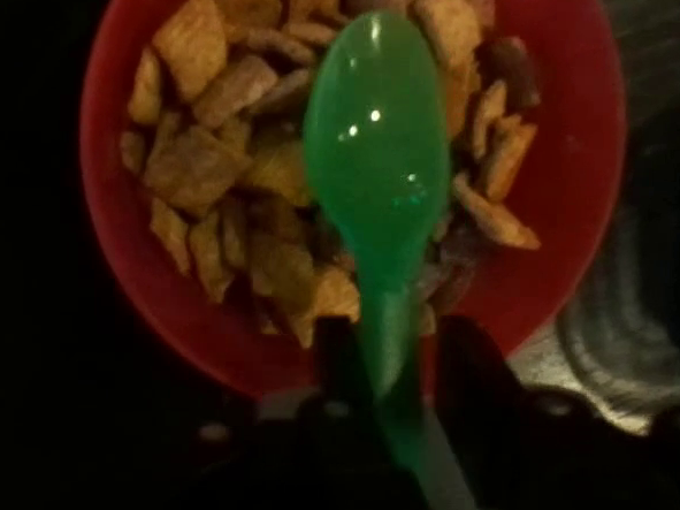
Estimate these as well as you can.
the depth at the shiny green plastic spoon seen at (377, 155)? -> Roughly 156 millimeters.
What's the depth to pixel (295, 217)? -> Roughly 207 millimeters.
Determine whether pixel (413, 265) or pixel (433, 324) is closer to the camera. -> Pixel (413, 265).
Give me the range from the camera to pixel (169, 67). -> Roughly 180 millimeters.
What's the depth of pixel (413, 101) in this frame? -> Roughly 158 millimeters.
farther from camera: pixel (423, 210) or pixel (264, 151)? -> Pixel (264, 151).
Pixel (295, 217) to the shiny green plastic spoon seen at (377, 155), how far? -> Roughly 55 millimeters.
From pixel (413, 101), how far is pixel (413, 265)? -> Roughly 30 millimeters.
